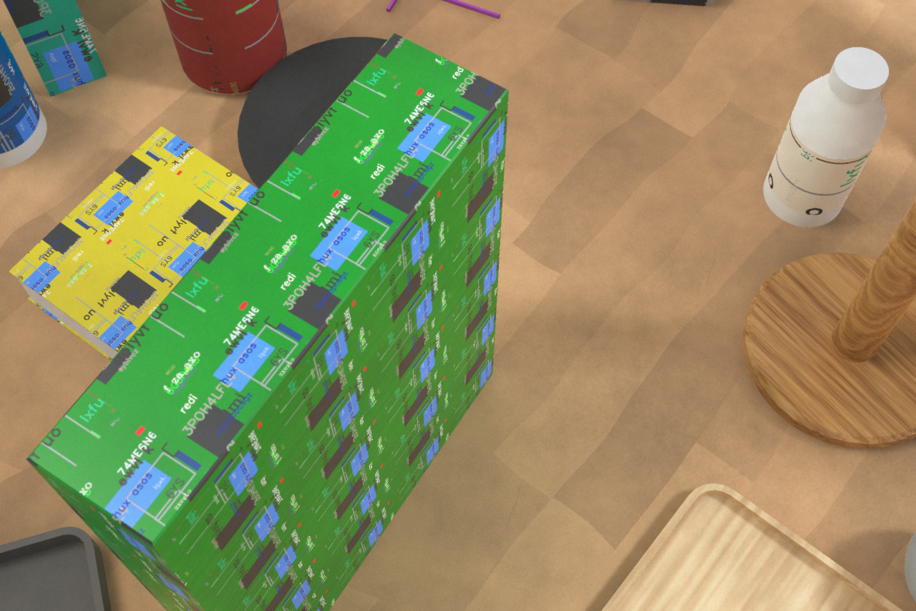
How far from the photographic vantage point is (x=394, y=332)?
1.609 ft

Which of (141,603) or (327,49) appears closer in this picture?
(141,603)

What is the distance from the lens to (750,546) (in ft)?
2.130

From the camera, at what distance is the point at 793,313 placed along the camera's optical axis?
2.315ft

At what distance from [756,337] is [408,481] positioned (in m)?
0.225

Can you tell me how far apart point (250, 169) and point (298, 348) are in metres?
0.366

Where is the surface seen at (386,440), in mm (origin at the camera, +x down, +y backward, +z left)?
(65, -565, 34)

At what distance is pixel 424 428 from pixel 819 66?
0.404 meters

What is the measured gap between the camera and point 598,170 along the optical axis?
0.772m

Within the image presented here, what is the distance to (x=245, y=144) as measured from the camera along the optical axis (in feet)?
2.503

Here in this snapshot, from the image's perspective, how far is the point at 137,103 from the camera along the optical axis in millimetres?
799

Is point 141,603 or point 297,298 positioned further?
point 141,603

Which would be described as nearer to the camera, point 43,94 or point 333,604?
point 333,604

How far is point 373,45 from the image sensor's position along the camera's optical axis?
80.2 centimetres

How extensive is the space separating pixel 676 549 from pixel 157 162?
1.287 feet

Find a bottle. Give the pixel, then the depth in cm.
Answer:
[828,140], 67.4 cm

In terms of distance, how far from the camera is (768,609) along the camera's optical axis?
2.076 ft

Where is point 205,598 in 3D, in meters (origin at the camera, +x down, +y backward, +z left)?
(0.112, -0.447, 0.097)
